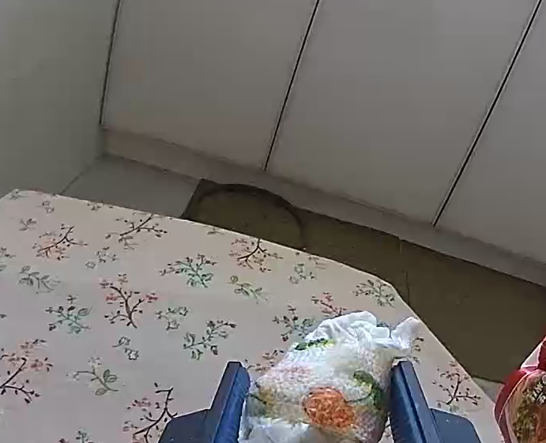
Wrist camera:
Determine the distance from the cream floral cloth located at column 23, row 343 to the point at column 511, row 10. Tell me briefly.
About 93.2 cm apart.

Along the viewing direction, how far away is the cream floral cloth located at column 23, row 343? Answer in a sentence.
The camera is 34.1 cm from the cream floral cloth located at column 23, row 343.

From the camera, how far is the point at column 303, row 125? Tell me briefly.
Somewhere near 98.7 cm.

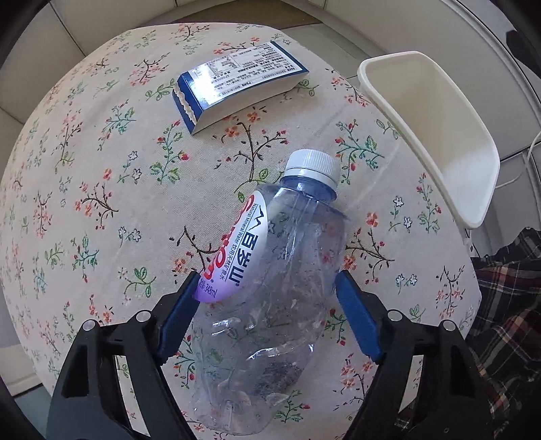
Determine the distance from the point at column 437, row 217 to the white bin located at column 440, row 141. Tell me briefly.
About 26.6 cm apart.

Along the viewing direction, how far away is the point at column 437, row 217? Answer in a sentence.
The camera is 13.9 cm from the point at column 437, row 217.

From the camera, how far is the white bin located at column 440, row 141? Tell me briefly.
Somewhere near 27.5 cm.

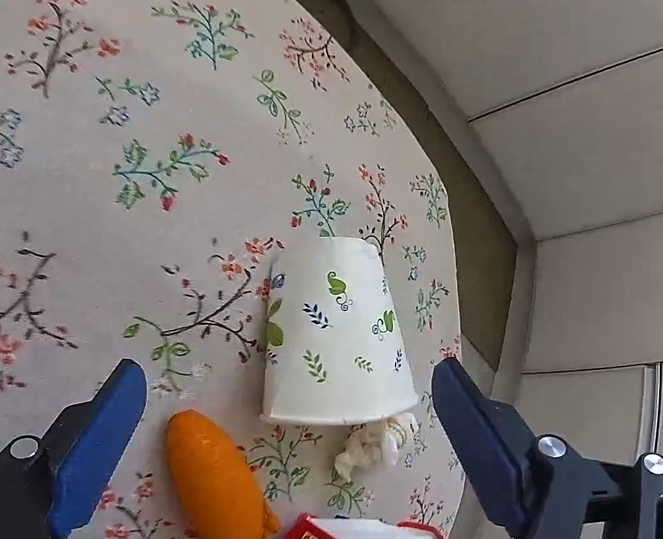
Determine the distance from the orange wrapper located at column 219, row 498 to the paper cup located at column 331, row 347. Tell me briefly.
About 7.8 cm apart.

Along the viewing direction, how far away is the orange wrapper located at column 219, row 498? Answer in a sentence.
The camera is 13.4 cm from the orange wrapper located at column 219, row 498.

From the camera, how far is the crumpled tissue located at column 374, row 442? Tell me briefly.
Somewhere near 19.7 cm.

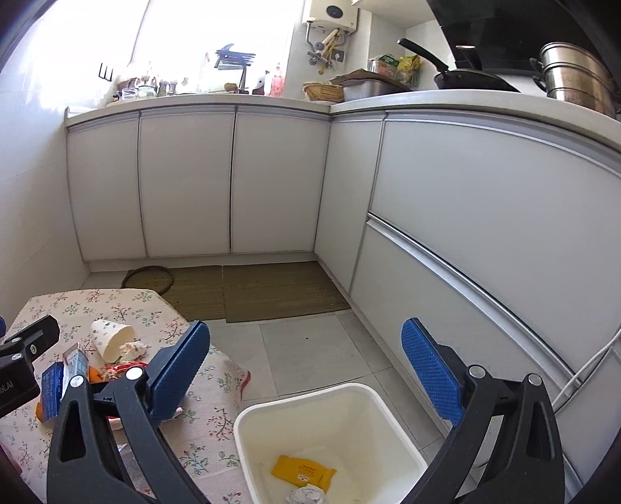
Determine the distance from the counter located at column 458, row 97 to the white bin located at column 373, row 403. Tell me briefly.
About 57.7 cm apart.

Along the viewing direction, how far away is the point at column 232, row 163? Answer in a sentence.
The camera is 86.5 cm from the point at column 232, row 163.

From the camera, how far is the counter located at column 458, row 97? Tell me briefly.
Somewhere near 32.0 cm.

